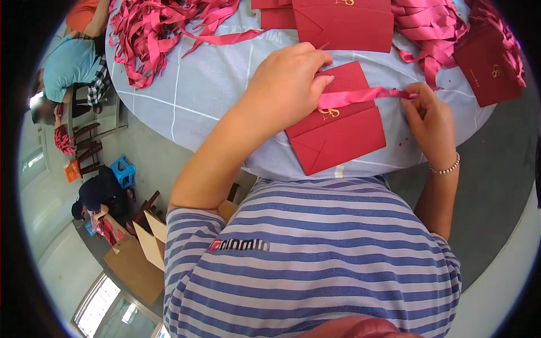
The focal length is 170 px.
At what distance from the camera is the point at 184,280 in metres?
0.13

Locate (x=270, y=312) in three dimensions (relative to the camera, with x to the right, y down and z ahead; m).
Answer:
(-0.012, 0.118, 0.106)

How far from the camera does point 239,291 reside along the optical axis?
12.2cm

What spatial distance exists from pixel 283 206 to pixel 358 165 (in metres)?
0.14

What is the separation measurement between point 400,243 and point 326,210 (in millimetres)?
95

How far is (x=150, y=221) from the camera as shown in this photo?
519mm

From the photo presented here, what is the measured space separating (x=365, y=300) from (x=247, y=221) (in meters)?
0.15

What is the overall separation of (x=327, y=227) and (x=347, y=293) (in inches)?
3.04

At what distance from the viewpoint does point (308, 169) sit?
0.27 meters

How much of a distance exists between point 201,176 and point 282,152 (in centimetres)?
13.1

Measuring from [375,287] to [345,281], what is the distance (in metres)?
0.03

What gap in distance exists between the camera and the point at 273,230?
0.569 ft

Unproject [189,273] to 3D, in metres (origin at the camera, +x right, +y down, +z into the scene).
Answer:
(-0.101, 0.110, 0.137)

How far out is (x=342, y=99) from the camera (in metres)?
0.21

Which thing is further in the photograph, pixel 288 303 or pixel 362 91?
pixel 362 91

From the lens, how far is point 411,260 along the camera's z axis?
128 mm

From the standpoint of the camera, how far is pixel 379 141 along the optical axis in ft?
0.79

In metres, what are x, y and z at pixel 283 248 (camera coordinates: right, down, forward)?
(-0.002, 0.078, 0.160)

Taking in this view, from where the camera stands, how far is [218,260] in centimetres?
15.0
